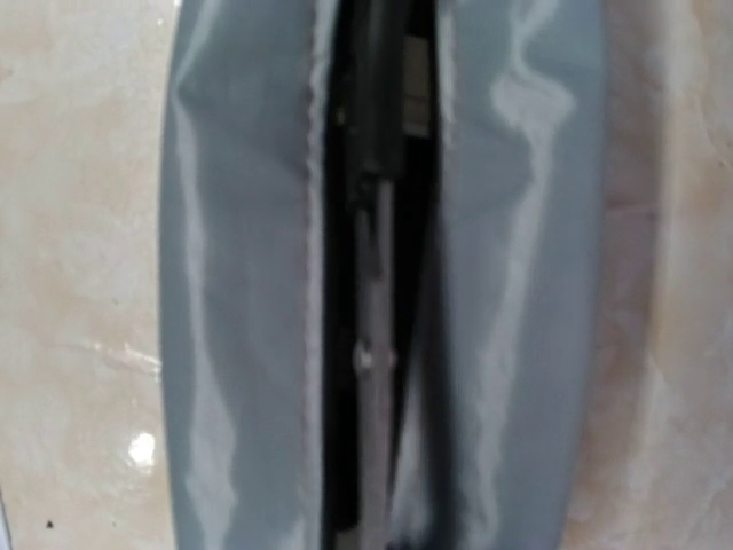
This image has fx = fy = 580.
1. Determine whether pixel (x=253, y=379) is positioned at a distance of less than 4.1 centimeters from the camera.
no
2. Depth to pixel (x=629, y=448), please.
approx. 18.5 centimeters
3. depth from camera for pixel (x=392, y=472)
approx. 9.5 centimeters
